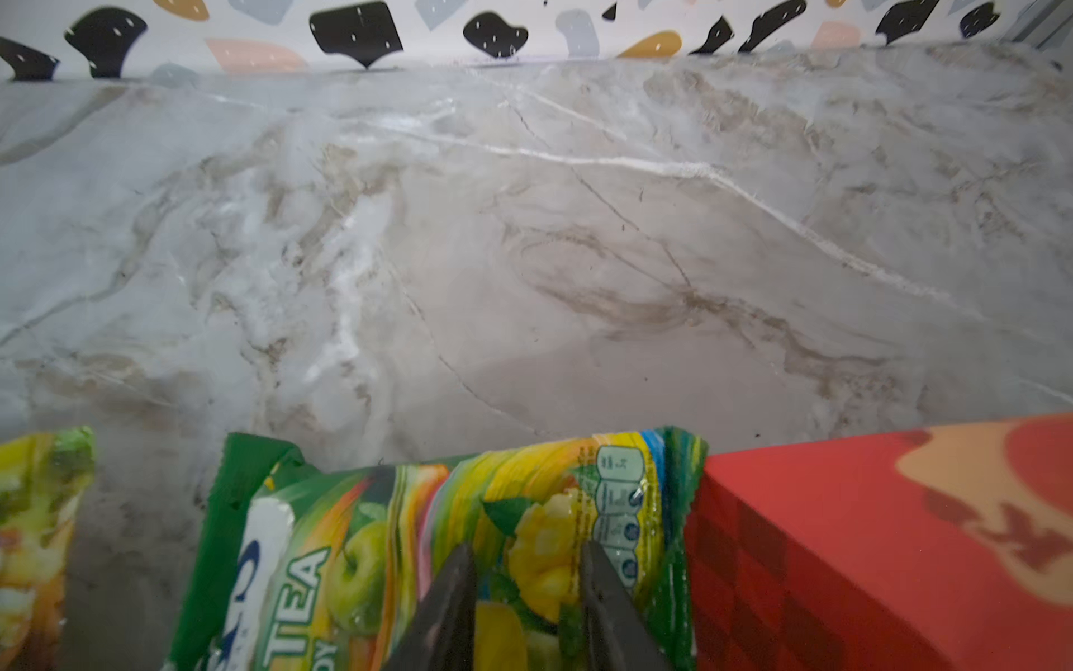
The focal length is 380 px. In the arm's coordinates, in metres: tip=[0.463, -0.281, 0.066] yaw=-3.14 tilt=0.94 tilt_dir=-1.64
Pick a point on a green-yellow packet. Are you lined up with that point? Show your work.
Green-yellow packet: at (407, 540)
Going straight down, the gripper lands at: (526, 571)
Gap right in the picture ≈ -0.031 m
Gap up in the picture ≈ 0.007 m
Picture right, in the arm's axes = (cos(yaw), sin(yaw)) = (cos(-3.14), sin(-3.14)) = (-1.000, -0.002)
Picture up, in the arm's axes = (-sin(yaw), cos(yaw)) = (0.002, -1.000)
Move = gap right × picture right + gap up × picture up = -0.031 × (-1.000, -0.002) + 0.007 × (0.002, -1.000) = (0.031, -0.007) m
Goal = tip + move = (0.463, -0.281) + (0.031, -0.007) = (0.494, -0.288) m
Length of the move = √(0.031² + (-0.007)²) = 0.032 m
Lined up (within 0.02 m)? 0.032 ≥ 0.02, so no
